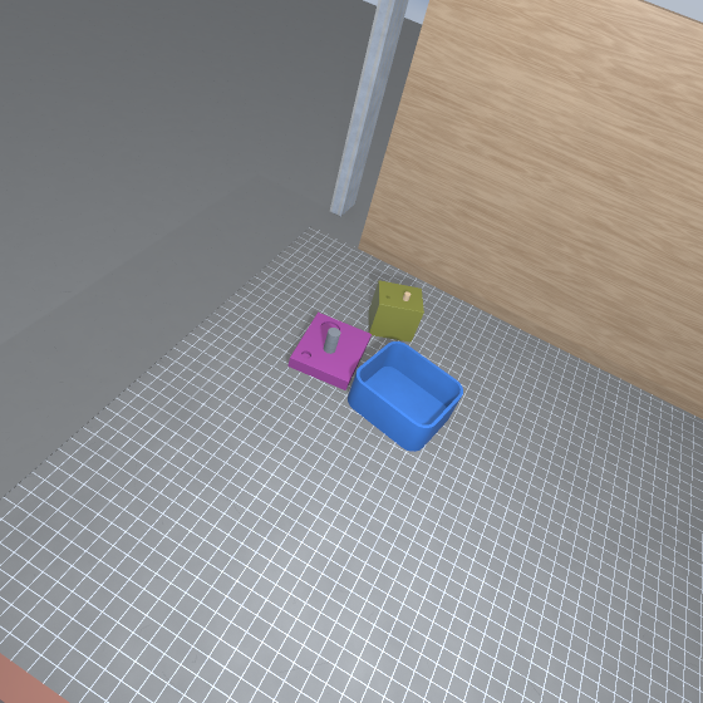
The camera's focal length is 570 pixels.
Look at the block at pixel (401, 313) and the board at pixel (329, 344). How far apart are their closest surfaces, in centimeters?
Roughly 1.6 cm.
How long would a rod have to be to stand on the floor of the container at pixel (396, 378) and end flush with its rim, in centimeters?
Roughly 4.9 cm.
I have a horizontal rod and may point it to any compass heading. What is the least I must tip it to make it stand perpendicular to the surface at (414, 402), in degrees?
Roughly 90 deg.
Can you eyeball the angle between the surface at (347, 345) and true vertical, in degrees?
Roughly 90 deg.
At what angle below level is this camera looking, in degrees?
Roughly 45 deg.
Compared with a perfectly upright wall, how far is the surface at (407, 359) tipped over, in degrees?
Roughly 0 deg.
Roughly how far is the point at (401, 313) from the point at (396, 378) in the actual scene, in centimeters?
Roughly 9.9 cm.
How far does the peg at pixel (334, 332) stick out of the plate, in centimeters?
Roughly 3.5 cm.
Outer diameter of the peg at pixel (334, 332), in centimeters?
Roughly 1.8 cm.
